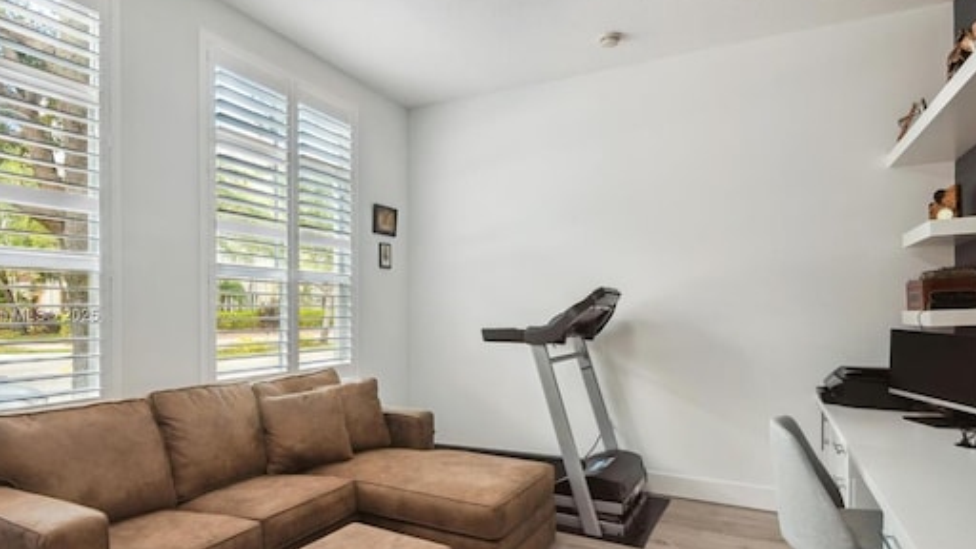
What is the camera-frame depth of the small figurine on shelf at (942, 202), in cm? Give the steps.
Opposite edges: (945, 187), (944, 219)
Actual size across the line of sight ≈ 16.3 cm
Apparent size = sqrt((945 - 944)^2 + (219 - 187)^2) = 32 px
Focal length ≈ 560 px
Distance from the camera = focal length * actual size / apparent size = 560 * 16.3 / 32 = 285.2 cm
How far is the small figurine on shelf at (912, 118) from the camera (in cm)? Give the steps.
Opposite edges: (927, 101), (896, 140)
Actual size across the line of sight ≈ 26.7 cm
Apparent size = sqrt((927 - 896)^2 + (140 - 101)^2) = 50 px
Distance from the camera = focal length * actual size / apparent size = 560 * 26.7 / 50 = 299.0 cm
